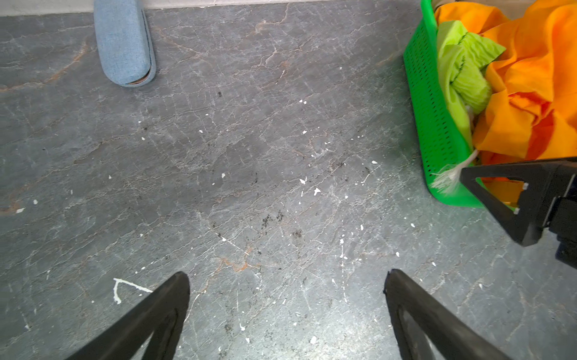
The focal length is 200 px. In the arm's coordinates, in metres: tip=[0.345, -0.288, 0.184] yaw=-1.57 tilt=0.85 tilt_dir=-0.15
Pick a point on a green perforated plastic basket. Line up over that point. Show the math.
Green perforated plastic basket: pixel (445, 149)
Where the gripper would land: (262, 268)
Error right in the image ~ 0.245 m
Error up in the image ~ 0.142 m
Image right, in the arm's axes = (cos(yaw), sin(yaw)) = (cos(-1.57), sin(-1.57)) = (0.001, -1.000)
Image up, in the arm's axes = (-sin(yaw), cos(yaw)) = (1.000, 0.001)
Move = error right * image right + error up * image up = 0.245 * (0.001, -1.000) + 0.142 * (1.000, 0.001) = (0.142, -0.245) m
Goal = tip + move = (0.345, -0.288) + (0.142, -0.245) = (0.487, -0.533) m
Length of the move = sqrt(0.142**2 + (-0.245)**2) = 0.283 m
Already lined up (within 0.02 m)? 0.283 >= 0.02, so no
